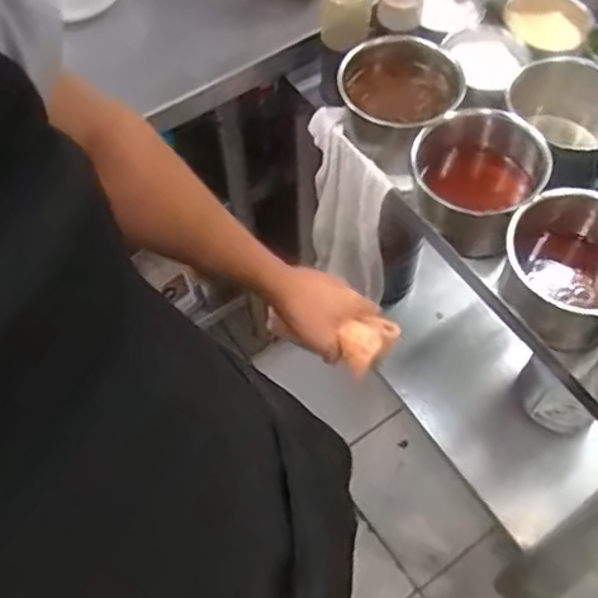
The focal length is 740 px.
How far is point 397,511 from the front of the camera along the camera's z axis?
1513mm

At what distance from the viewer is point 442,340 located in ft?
4.814

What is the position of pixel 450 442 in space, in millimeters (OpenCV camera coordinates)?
(278, 263, 1365)

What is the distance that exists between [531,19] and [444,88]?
0.682 feet

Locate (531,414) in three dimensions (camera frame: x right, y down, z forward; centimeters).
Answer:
(42.6, 21.2, 135.9)

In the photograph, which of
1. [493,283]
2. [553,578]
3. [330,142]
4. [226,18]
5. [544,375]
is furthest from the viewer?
[553,578]

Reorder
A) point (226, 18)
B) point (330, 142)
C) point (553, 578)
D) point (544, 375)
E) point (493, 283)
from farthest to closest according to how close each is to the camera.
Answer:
point (553, 578)
point (544, 375)
point (226, 18)
point (330, 142)
point (493, 283)

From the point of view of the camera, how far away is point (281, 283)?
696 millimetres

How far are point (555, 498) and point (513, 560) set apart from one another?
207 mm

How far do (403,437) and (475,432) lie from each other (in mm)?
217

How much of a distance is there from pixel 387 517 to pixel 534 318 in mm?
783

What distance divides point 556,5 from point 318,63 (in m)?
0.344

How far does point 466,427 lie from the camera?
1.377 m

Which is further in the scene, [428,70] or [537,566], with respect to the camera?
[537,566]

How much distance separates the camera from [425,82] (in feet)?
3.183

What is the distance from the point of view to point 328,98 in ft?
3.421

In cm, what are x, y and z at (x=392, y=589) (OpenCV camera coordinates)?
(18.1, 56.2, 145.5)

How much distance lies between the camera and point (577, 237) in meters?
0.868

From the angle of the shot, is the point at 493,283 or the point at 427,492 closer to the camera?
the point at 493,283

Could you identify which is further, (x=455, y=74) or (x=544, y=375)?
(x=544, y=375)

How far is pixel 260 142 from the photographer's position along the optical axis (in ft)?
4.059

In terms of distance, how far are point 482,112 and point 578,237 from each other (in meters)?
0.189

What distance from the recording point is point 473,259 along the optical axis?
35.54 inches
